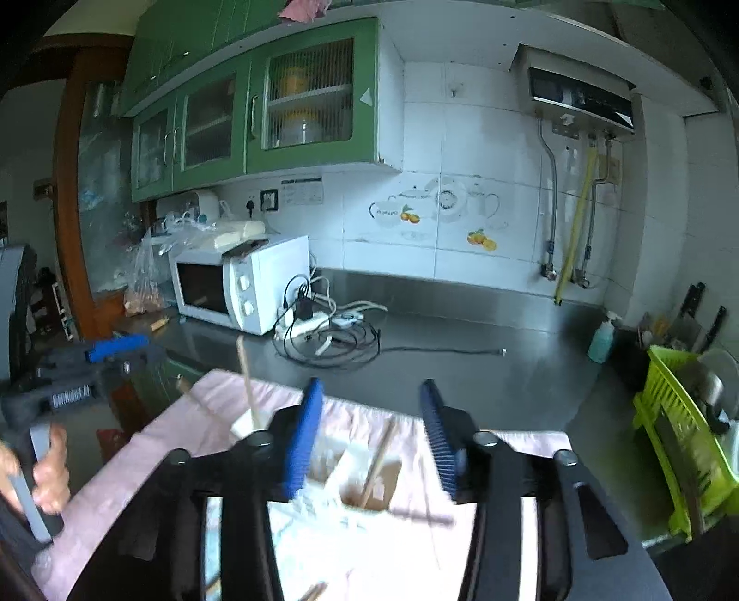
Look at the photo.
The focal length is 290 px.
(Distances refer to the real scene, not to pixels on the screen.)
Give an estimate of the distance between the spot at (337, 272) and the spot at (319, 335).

0.308 meters

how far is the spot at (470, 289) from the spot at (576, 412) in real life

0.532 meters

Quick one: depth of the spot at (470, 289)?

0.906 meters

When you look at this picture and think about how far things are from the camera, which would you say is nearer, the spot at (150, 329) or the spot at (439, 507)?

the spot at (439, 507)

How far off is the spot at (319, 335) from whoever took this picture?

0.816 meters

